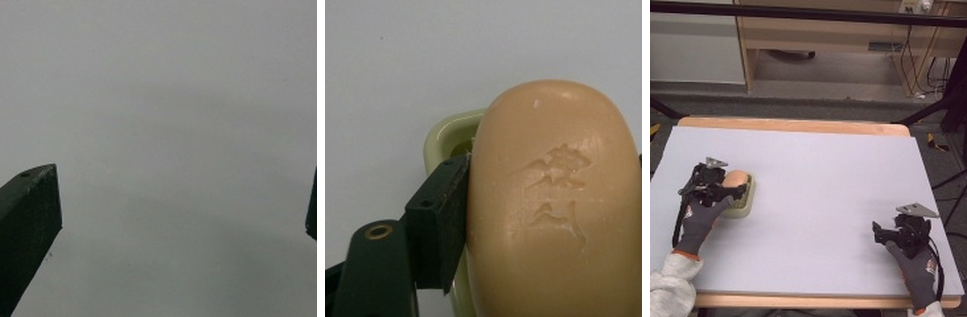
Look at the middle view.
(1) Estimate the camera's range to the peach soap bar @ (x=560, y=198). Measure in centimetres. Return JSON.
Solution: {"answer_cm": 7.5}
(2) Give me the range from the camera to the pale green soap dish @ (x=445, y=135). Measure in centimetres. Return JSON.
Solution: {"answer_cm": 14.1}
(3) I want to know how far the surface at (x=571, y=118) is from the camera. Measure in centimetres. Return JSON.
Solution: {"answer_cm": 8.5}
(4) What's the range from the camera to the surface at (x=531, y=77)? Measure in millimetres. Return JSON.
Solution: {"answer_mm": 196}
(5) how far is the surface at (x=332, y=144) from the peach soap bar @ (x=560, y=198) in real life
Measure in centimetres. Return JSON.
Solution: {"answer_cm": 15.1}
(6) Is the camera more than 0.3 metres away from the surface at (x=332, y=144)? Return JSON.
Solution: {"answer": false}
